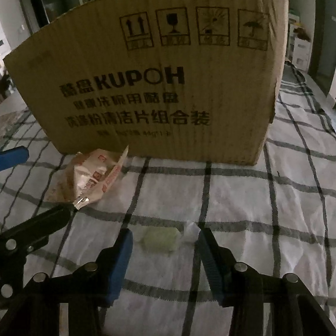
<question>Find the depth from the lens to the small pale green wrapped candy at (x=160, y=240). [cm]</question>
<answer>Somewhere near 12.1 cm.</answer>
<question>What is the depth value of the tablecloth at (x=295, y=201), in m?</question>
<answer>Depth: 0.126 m.</answer>
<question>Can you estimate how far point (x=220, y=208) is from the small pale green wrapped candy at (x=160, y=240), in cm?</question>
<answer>Roughly 5.2 cm.</answer>
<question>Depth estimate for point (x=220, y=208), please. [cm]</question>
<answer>13.5 cm or so.</answer>
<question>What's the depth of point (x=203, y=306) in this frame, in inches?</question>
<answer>I'd say 3.6 in.</answer>
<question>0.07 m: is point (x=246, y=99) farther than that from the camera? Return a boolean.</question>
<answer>True</answer>
